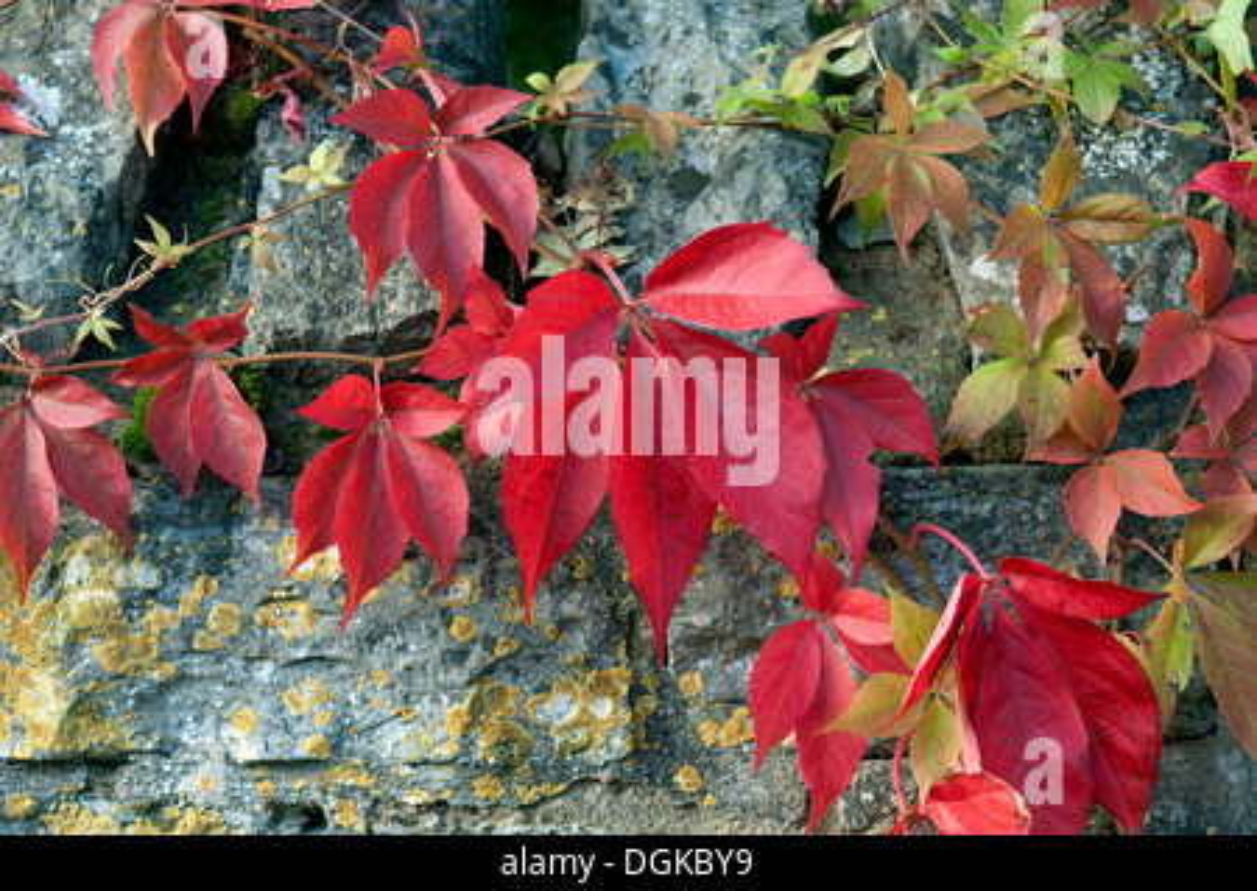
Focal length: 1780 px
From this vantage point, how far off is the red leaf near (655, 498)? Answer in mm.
502 millimetres
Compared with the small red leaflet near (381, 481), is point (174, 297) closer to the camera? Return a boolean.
false
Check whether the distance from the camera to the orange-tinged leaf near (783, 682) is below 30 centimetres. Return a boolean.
false
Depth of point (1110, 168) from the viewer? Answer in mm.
658 millimetres
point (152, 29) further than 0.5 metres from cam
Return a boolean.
true
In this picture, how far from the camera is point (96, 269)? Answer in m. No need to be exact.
0.64 metres
